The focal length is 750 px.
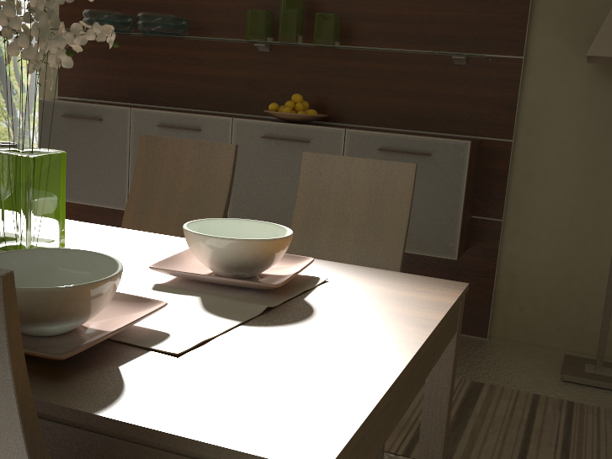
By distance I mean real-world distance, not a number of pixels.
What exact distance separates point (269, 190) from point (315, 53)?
799mm

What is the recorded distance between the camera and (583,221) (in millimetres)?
3681

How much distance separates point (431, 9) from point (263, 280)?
261cm

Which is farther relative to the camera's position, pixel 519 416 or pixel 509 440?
pixel 519 416

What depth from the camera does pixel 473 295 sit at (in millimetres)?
3891

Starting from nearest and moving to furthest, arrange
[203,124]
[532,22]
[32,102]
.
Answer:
1. [532,22]
2. [203,124]
3. [32,102]

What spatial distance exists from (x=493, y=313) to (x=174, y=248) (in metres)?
2.46

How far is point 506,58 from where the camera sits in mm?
3668

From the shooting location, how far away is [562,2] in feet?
11.7

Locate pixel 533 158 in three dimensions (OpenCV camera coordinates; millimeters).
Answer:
(1142, -355, 3725)

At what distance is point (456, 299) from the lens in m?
1.58

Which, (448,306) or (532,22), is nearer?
(448,306)

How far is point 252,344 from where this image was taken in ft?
3.97

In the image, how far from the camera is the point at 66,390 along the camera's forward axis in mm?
982

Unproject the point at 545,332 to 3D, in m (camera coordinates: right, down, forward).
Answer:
(1.24, 0.53, 3.82)

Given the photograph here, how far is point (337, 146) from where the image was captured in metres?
3.69

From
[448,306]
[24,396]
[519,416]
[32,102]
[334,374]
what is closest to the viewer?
[24,396]

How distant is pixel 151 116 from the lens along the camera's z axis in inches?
159

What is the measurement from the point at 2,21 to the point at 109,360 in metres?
0.67

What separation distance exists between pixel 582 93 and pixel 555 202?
0.55m

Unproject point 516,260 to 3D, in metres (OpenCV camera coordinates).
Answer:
(1.09, 0.16, 3.83)

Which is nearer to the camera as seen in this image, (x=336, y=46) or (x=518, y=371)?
(x=518, y=371)

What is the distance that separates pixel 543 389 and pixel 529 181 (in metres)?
1.07
